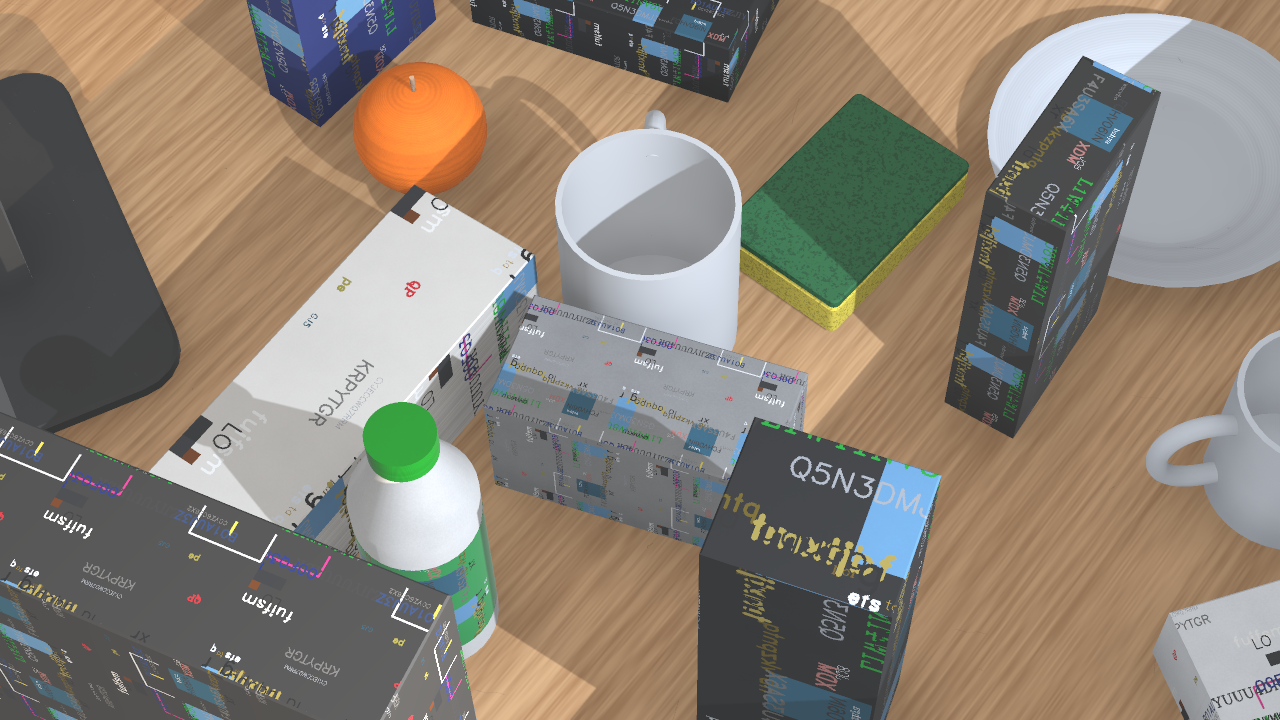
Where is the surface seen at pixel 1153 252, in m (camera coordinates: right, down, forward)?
(0.260, -0.054, 1.116)

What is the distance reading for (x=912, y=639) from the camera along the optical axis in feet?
3.330

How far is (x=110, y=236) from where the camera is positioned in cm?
113.0

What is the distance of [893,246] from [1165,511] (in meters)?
0.185

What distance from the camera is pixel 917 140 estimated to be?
1.131 metres

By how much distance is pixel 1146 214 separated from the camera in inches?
44.63

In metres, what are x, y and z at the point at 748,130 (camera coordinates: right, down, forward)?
(0.058, -0.122, 1.171)

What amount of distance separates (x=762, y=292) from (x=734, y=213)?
10.9 cm

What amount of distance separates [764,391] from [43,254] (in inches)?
15.26

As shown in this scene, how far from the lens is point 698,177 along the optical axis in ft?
3.464

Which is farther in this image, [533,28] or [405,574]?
[533,28]

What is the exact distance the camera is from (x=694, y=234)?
3.604ft

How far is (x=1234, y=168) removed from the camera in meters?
1.148

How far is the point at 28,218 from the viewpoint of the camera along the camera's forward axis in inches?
44.74

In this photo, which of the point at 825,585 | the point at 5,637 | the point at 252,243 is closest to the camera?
the point at 5,637

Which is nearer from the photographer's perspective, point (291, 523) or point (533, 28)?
point (291, 523)

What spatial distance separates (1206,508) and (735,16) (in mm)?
349
